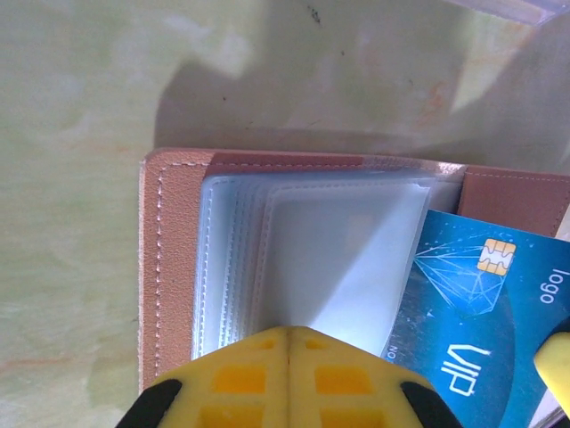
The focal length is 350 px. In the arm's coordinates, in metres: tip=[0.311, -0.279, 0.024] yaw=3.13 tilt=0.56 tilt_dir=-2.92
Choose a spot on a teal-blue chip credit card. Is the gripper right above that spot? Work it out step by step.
Teal-blue chip credit card: at (472, 303)
Going straight down, the gripper lands at: (289, 323)
Error right in the image ≈ 0.056 m
Error up in the image ≈ -0.003 m
Image right, in the arm's axes = (cos(yaw), sin(yaw)) = (cos(3.13), sin(3.13)) = (-1.000, 0.012)
Image up, in the arm's axes = (-sin(yaw), cos(yaw)) = (-0.012, -1.000)
Move = error right × image right + error up × image up = 0.056 × (-1.000, 0.012) + (-0.003) × (-0.012, -1.000) = (-0.056, 0.004) m
New position = tip + move = (0.311, -0.279) + (-0.056, 0.004) = (0.255, -0.275) m
Length of the move = √((-0.056)² + 0.004²) = 0.056 m
Lined up (within 0.02 m)? 0.056 ≥ 0.02, so no
